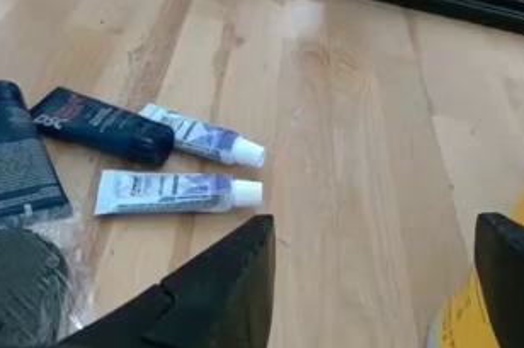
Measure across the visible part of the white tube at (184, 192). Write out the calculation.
Actual span ≈ 10.0 cm
Endpoints: (97, 192), (261, 192)
Span in pixels = 261 - 97 = 164 px
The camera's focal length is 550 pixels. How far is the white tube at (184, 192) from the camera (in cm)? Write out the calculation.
Distance from the camera = focal length · actual span / span in pixels = 550 · 10.0 / 164 = 33.5 cm
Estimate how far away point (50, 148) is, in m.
0.36
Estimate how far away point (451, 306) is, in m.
0.30
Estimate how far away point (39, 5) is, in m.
0.48
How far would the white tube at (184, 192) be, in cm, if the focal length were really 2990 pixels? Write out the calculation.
Distance from the camera = focal length · actual span / span in pixels = 2990 · 10.0 / 164 = 182.3 cm
